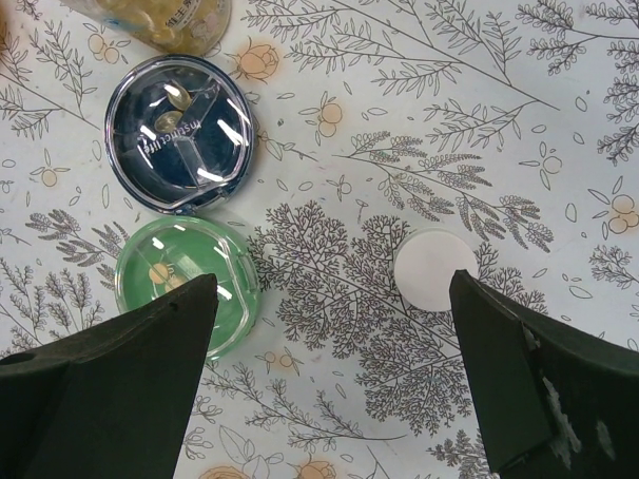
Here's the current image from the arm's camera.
Q: The gripper needs to line up with the bottle; what side-to-side move does that take? A rough figure will do. Tell me briefly.
A: I'd say 64 millimetres left.
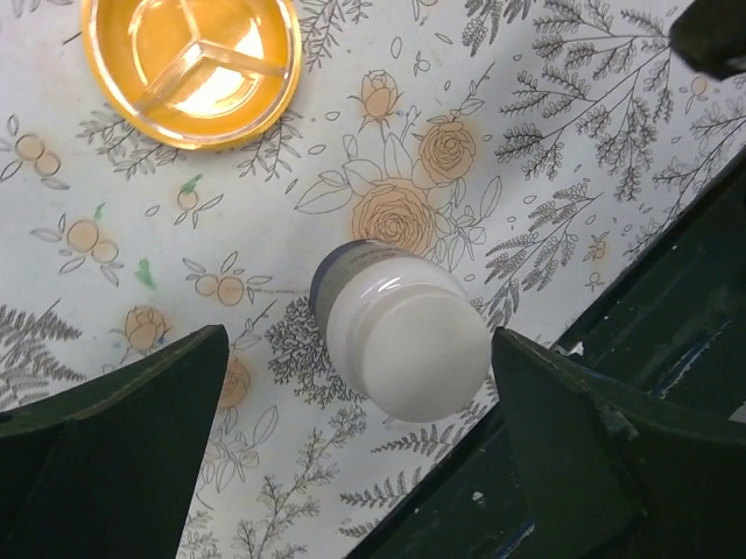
Q: The gripper needs to line up with the white pill bottle; what side-to-side move does that take? A rough figure will do. Tell me briefly.
A: I'd say 13 millimetres right.
